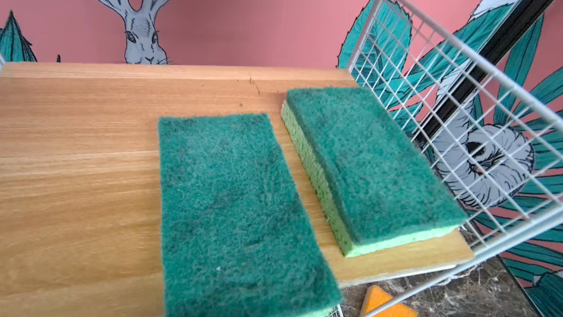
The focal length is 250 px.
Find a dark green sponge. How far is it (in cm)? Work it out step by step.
Position in the image: (239, 225)
Endpoints: (161, 237), (313, 231)
Apparent size = √((313 - 161)² + (237 - 231)²) = 152 px
Physical size ≈ 7.0 cm
Distance from the camera = focal length × physical size / apparent size = 250 × 7.0 / 152 = 11.5 cm
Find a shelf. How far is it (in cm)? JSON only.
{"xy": [39, 178], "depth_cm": 14.0}
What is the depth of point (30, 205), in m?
0.130
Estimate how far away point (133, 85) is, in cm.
19.7
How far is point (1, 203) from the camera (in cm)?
12.9
